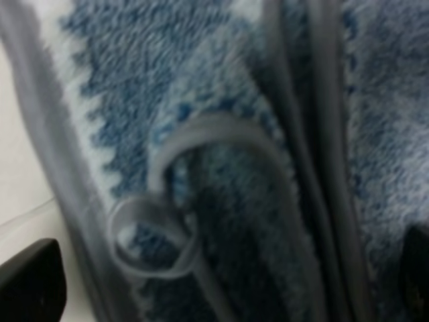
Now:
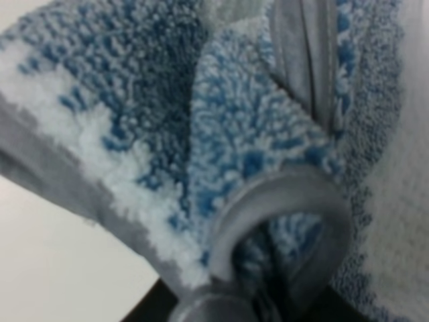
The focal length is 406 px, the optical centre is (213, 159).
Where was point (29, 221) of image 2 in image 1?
out of view
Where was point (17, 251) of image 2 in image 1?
out of view
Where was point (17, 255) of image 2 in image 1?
out of view
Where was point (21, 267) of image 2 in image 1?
out of view
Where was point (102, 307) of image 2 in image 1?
out of view
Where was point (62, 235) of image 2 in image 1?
out of view
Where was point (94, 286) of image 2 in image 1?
out of view
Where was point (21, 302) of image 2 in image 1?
out of view
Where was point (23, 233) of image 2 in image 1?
out of view
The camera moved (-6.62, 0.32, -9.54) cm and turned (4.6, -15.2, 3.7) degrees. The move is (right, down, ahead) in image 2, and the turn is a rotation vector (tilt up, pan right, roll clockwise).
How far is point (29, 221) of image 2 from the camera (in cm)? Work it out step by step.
Match in image 1: out of view, so can't triangulate
Depth by eye ≈ 22.8 cm
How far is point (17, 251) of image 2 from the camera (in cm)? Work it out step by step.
Match in image 1: out of view, so can't triangulate
Depth by eye ≈ 22.8 cm
